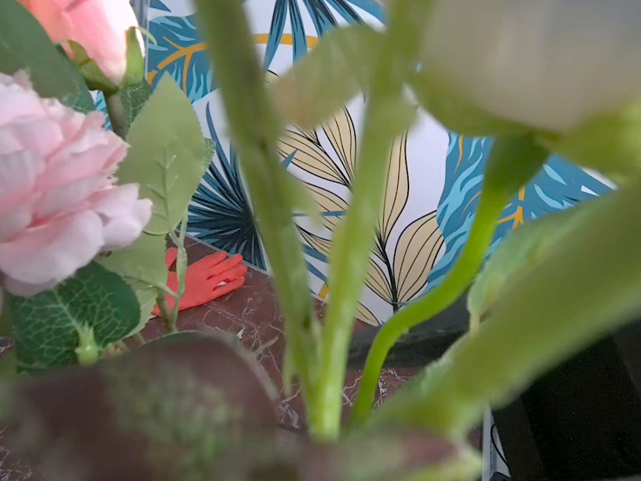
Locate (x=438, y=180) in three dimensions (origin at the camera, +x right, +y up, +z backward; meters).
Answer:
(0.182, 0.087, -0.635)

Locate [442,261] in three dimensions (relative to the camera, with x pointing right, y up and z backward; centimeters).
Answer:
(20.2, -3.0, -69.3)

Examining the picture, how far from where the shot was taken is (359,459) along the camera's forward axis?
77 millimetres

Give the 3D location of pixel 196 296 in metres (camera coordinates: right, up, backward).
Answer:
(-0.188, -0.077, -0.664)

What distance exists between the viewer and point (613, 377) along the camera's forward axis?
0.403 ft

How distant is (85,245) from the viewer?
121mm

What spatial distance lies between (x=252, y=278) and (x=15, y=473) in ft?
1.241

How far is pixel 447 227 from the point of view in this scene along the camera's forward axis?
66.4cm

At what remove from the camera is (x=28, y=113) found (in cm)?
11.4

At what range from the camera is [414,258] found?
2.330ft

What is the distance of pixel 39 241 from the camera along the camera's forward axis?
0.384 feet

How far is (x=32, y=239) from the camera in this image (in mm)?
117

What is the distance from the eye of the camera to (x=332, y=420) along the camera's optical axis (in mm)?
96
